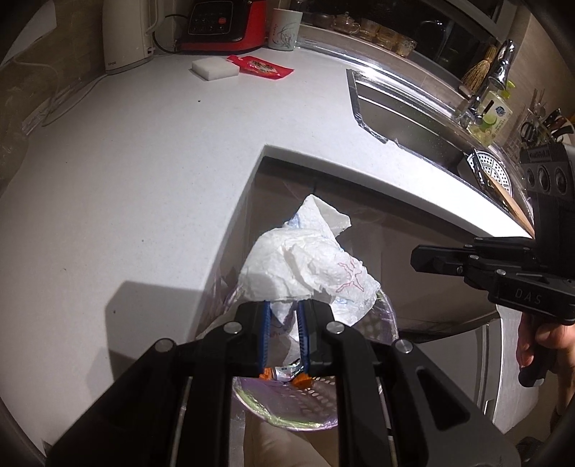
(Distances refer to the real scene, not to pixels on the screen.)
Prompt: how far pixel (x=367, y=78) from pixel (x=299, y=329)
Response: 68.0 cm

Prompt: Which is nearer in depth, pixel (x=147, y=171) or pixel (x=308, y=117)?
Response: pixel (x=147, y=171)

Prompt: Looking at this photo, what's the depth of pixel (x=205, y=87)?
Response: 28.4 cm

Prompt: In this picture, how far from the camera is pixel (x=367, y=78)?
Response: 49.2 cm

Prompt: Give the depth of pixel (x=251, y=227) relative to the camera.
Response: 38.2 cm

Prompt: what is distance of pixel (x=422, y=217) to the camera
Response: 26.5 cm

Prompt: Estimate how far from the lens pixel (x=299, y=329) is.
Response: 8.2 cm

